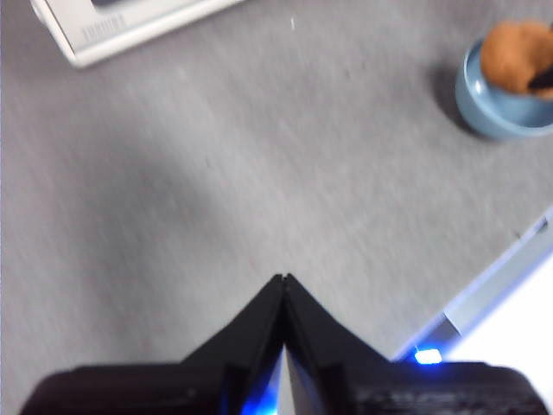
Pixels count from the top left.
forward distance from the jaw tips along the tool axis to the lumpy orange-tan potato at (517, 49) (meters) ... 0.32
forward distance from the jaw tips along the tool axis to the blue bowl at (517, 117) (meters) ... 0.35
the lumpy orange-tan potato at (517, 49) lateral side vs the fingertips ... right
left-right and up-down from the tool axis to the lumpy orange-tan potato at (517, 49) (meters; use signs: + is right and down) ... 0.24, -0.08
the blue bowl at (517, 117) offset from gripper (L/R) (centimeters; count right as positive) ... 26
